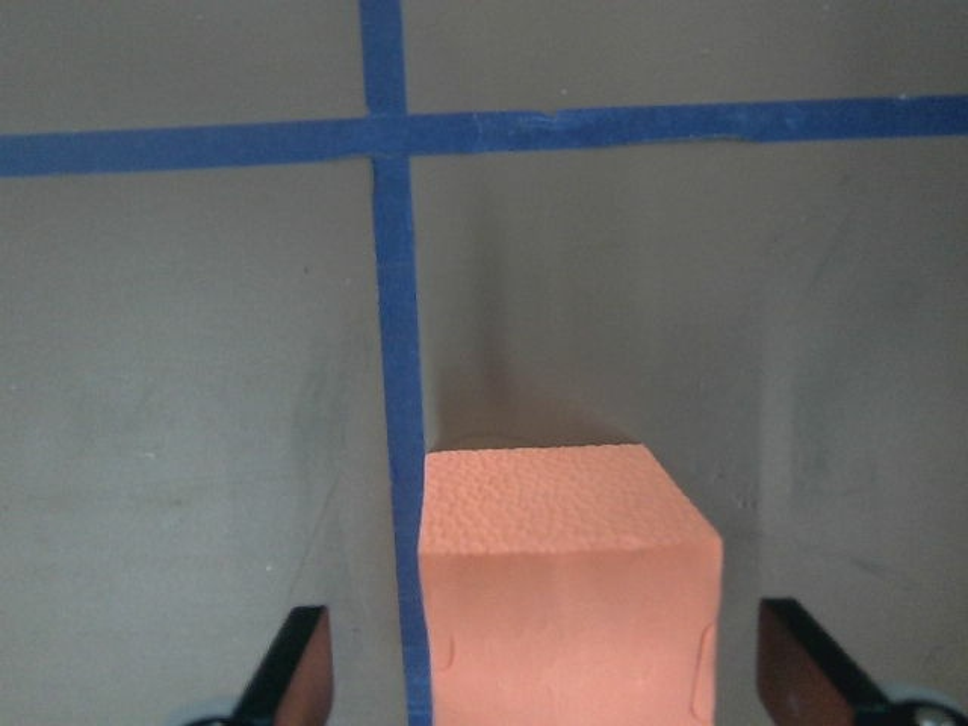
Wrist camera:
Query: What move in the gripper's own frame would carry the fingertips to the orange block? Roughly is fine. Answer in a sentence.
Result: Measured from the fingertips in the gripper frame, the orange block lies 0.00 m to the right, 0.02 m up and 0.02 m back.
